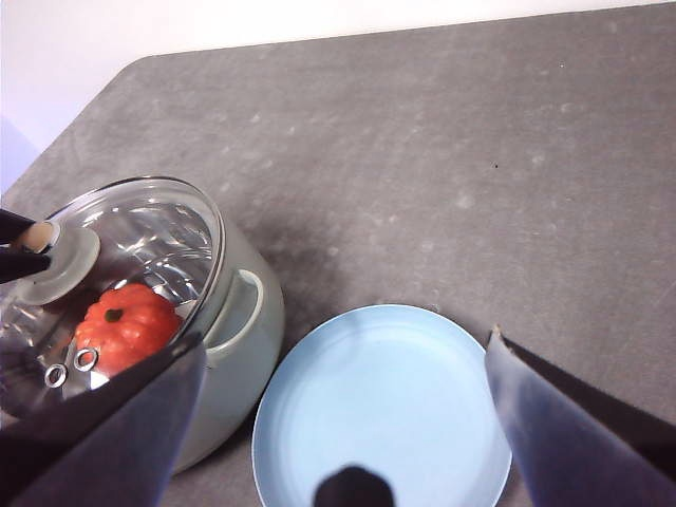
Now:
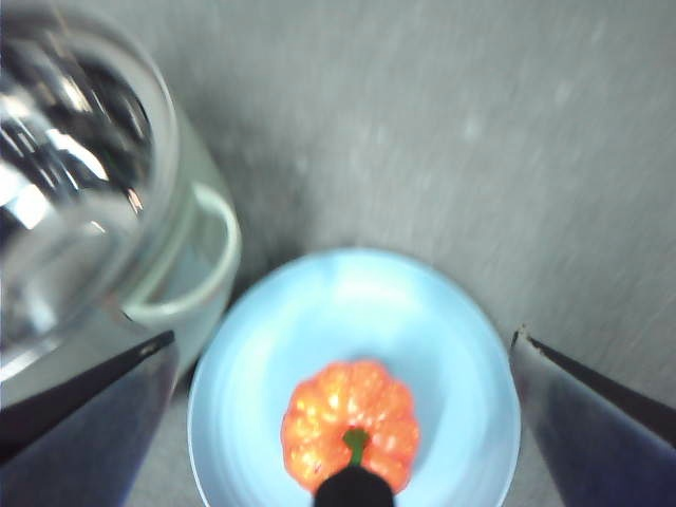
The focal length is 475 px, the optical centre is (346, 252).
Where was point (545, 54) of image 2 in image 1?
[520, 132]
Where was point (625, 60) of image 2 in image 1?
[591, 121]
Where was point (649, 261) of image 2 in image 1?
[629, 279]
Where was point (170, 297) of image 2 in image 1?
[219, 343]
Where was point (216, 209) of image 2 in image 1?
[251, 279]
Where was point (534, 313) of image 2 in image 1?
[529, 337]
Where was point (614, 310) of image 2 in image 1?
[601, 324]
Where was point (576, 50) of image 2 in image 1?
[546, 123]
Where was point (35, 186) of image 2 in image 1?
hidden
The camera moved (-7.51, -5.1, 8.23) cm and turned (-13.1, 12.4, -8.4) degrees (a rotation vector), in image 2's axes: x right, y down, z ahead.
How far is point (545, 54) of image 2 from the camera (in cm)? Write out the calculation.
In image 1: (520, 132)
Lens distortion: small
Corrected for the turn = (520, 132) rotated by (13.1, -12.4, 8.4) degrees = (443, 39)
Parallax in x = 443 - 545 = -102 px
Pixels from centre = 443 - 346 = 97 px
Depth = (focal length * move right - pixels from centre * move ahead) / parallax = (475 * (-7.51) - 97 * 8.23) / (-102) = (-3567.25 - 798.31) / (-102) = -4365.56 / (-102) = 42.8 cm
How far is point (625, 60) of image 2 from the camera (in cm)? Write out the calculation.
In image 1: (591, 121)
Lens distortion: small
Corrected for the turn = (591, 121) rotated by (13.1, -12.4, 8.4) degrees = (510, 43)
Parallax in x = 510 - 625 = -115 px
Pixels from centre = 510 - 346 = 164 px
Depth = (focal length * move right - pixels from centre * move ahead) / parallax = (475 * (-7.51) - 164 * 8.23) / (-115) = (-3567.25 - 1349.72) / (-115) = -4916.97 / (-115) = 42.8 cm
